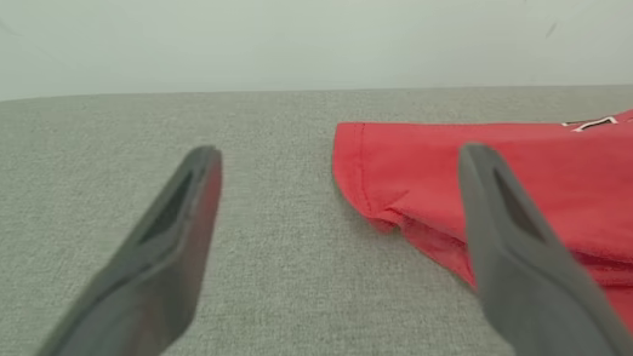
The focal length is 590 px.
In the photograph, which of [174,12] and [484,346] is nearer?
[484,346]

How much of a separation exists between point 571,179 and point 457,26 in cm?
37.4

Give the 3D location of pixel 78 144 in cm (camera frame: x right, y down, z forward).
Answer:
(-16.7, -2.4, 41.3)

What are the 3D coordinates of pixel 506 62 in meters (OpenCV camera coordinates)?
(0.212, -0.130, 0.645)

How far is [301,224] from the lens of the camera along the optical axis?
31.5 centimetres

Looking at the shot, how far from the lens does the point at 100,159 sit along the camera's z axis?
39.1 centimetres

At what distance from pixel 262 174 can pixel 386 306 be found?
0.419 ft

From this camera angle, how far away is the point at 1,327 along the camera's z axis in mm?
268

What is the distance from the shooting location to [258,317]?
0.265 m

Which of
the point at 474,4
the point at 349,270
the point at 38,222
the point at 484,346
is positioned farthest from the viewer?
the point at 474,4

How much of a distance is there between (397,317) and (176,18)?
461 mm

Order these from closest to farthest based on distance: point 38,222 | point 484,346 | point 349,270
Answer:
point 484,346, point 349,270, point 38,222

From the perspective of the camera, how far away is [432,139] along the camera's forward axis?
1.124 ft

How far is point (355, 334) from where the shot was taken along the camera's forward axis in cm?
25.6

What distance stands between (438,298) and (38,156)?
0.939ft

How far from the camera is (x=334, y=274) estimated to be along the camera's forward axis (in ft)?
0.931

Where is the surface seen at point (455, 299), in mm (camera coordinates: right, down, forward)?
(63, 55, 267)

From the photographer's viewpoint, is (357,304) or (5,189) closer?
(357,304)

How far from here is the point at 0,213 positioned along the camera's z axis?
344mm

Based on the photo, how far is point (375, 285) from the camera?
0.278 meters

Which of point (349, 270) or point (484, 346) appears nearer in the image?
point (484, 346)

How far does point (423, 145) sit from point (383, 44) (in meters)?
0.322

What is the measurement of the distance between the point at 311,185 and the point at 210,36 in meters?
0.340
